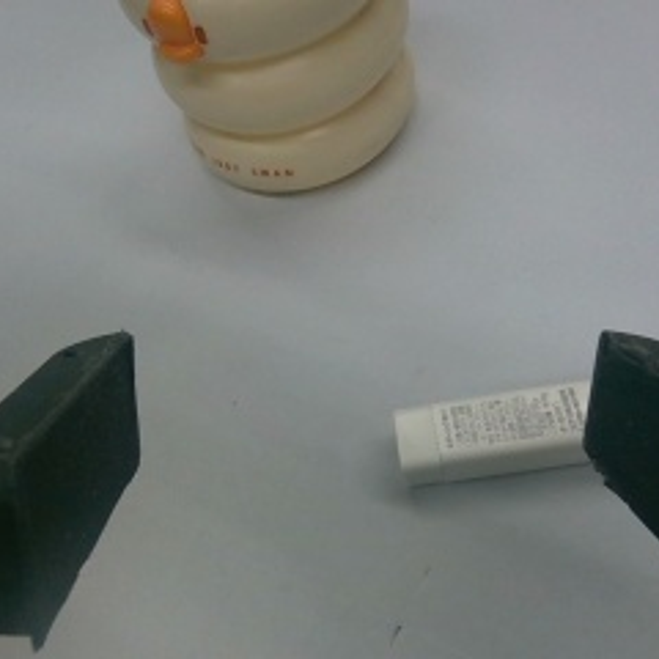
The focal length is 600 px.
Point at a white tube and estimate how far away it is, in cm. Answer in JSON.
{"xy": [503, 432], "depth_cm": 16.6}
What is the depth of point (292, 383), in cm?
21.2
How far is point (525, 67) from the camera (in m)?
0.267
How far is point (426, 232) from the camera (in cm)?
23.3
